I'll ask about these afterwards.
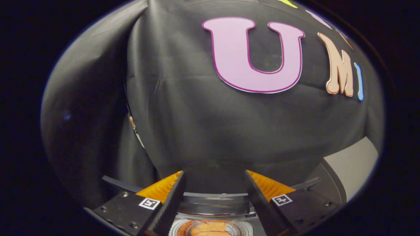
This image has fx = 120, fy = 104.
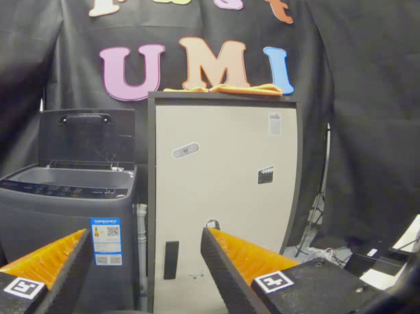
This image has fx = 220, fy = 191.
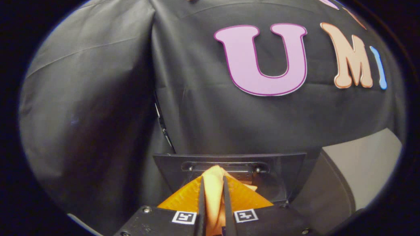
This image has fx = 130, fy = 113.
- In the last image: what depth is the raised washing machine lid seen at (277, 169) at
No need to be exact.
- 22cm.
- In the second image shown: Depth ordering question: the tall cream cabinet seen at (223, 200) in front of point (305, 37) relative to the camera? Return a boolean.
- True
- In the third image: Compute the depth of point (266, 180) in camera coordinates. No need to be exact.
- About 24cm.
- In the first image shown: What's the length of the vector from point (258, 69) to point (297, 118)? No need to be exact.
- 23cm or so.
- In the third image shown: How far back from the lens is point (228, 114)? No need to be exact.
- Point (228, 114) sits about 47cm away.
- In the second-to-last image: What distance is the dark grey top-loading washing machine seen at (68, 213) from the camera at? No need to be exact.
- Approximately 38cm.
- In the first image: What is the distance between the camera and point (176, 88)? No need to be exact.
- Point (176, 88) sits about 33cm away.
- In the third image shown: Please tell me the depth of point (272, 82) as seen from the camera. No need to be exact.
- 38cm or so.
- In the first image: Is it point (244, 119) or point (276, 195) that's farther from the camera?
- The more distant is point (244, 119).
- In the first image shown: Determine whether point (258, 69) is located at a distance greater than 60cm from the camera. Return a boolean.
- False
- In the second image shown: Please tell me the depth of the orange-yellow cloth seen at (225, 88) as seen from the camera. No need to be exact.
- Roughly 44cm from the viewpoint.
